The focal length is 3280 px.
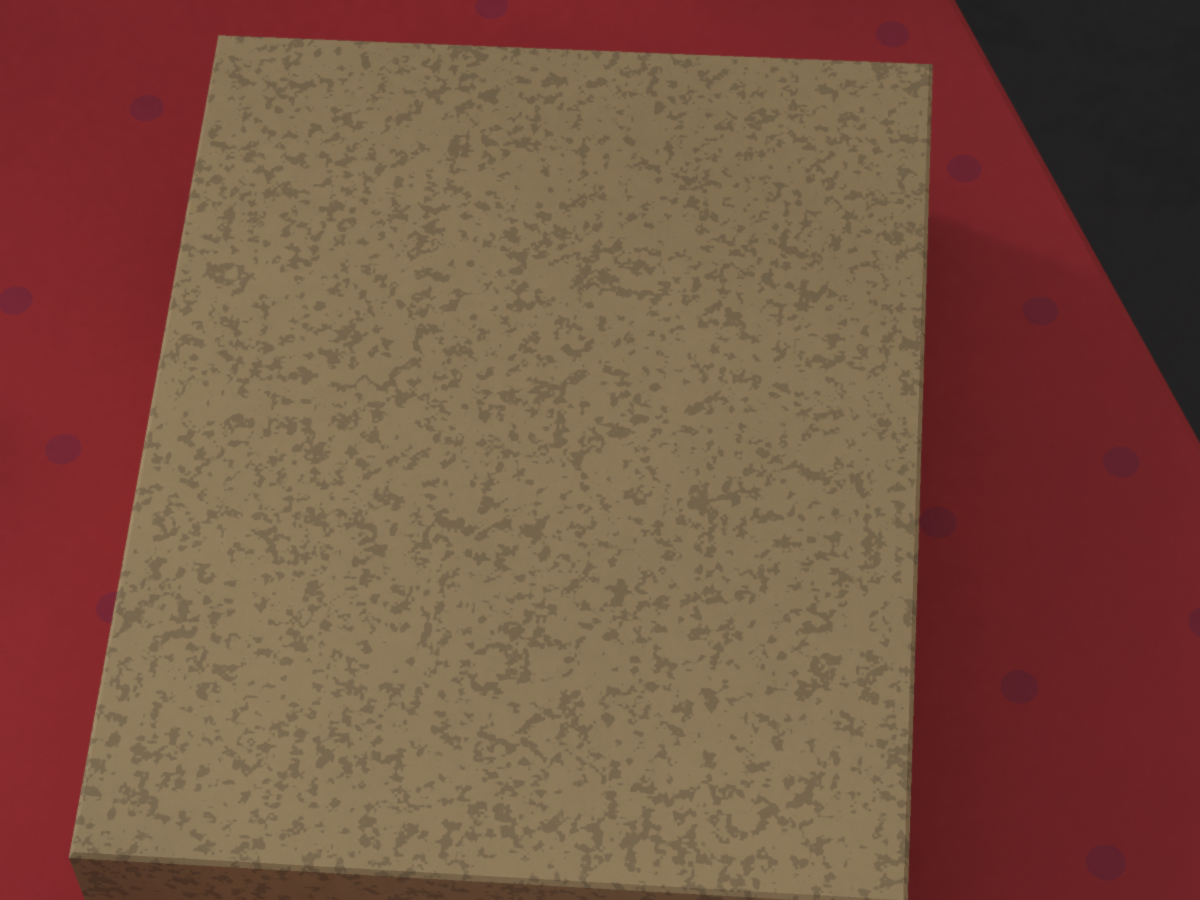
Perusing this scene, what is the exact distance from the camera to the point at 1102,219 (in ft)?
4.783

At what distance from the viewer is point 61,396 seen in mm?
690

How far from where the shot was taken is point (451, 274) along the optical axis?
2.106 ft

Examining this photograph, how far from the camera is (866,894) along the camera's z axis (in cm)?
56.7

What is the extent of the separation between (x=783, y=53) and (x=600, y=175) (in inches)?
3.78

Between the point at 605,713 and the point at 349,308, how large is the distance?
0.103 meters

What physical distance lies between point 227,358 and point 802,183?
0.119 metres

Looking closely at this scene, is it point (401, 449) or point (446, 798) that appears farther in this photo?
point (401, 449)

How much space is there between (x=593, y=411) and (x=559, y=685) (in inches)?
2.34

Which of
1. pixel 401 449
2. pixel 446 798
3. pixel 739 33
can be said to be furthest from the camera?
pixel 739 33

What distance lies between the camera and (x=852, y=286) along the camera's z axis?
0.637 metres

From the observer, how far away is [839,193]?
0.650 metres

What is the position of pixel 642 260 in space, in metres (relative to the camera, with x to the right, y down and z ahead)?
(0.008, -0.037, 0.642)

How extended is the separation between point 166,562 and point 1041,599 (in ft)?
0.575

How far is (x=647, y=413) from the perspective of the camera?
623mm

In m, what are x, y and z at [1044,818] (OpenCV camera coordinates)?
(0.085, 0.071, 0.630)

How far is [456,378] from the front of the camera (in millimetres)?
629

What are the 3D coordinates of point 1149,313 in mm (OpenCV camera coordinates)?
(239, -59, 1429)

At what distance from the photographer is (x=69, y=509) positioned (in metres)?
0.674

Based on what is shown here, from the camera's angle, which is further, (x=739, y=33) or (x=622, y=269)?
(x=739, y=33)

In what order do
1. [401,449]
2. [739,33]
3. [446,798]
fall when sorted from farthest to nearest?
[739,33] → [401,449] → [446,798]

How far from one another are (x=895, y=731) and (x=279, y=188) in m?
0.170
